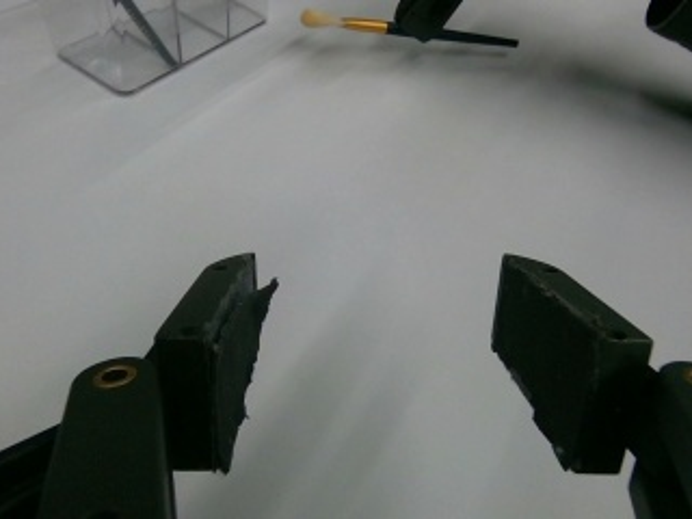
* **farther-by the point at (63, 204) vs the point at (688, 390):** 14 cm
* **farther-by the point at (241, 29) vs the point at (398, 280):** 9 cm
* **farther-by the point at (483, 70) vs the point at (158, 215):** 12 cm
